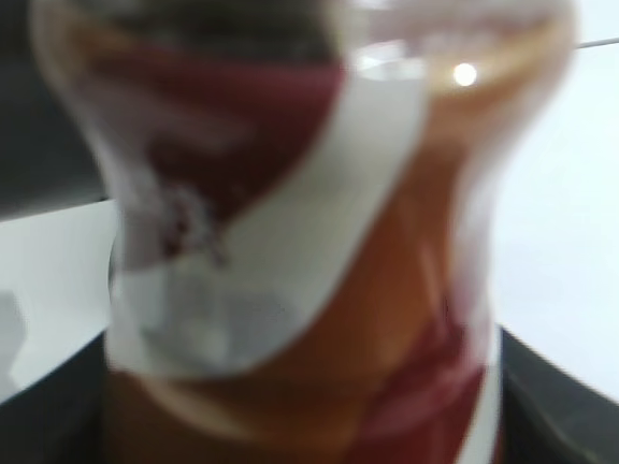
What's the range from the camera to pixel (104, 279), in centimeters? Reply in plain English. Pixel (104, 279) is at a depth of 24.3 centimeters.
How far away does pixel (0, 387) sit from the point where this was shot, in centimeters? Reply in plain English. The distance between the lens and pixel (0, 387) is 17.6 centimeters.
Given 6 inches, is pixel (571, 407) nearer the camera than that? yes
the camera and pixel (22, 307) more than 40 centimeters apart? no
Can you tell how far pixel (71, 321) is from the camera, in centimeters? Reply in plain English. The z-distance from the camera to pixel (71, 321) is 21.5 centimeters.
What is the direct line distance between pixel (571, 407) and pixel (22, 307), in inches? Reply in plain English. In the real scene, pixel (571, 407) and pixel (22, 307) are separated by 7.1 inches, point to point.
